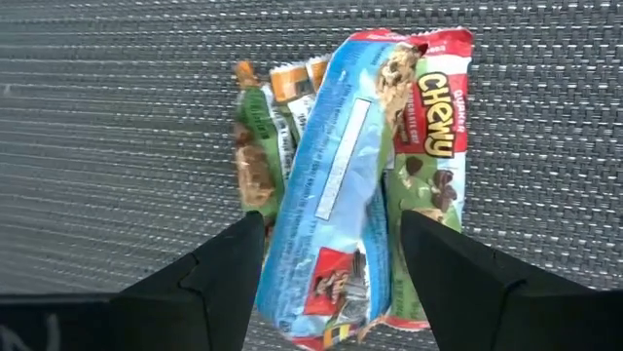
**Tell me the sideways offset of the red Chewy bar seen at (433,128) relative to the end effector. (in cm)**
Right by 3.9 cm.

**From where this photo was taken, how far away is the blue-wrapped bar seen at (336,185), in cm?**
11.6 cm.

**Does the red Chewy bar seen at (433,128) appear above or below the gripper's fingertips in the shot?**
Above.

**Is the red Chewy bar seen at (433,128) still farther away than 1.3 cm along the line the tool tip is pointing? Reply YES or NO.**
YES.

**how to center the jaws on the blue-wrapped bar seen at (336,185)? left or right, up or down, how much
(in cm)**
Left by 0.1 cm, up by 1.1 cm.

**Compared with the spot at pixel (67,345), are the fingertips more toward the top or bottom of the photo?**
Top.

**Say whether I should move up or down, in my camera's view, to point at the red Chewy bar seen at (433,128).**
Up.

